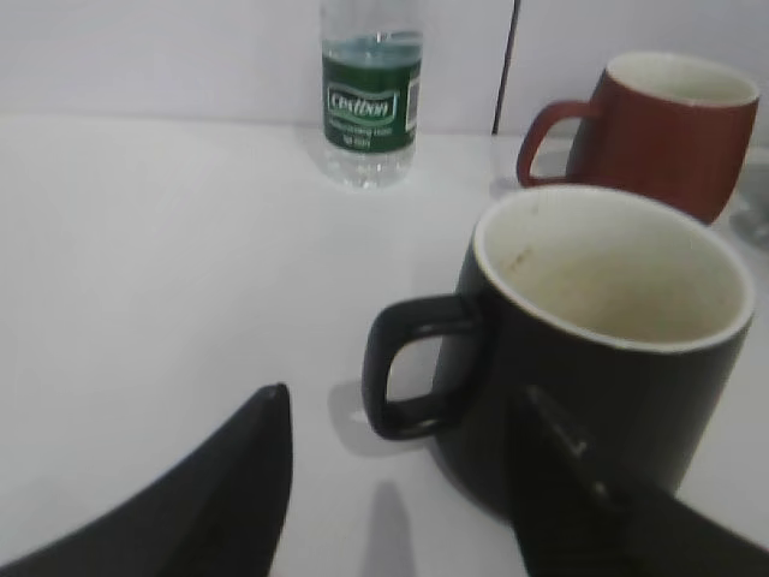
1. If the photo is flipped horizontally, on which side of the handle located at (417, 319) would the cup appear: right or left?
Left
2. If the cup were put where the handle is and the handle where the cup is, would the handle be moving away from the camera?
Yes
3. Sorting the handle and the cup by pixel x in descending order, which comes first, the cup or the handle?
The cup
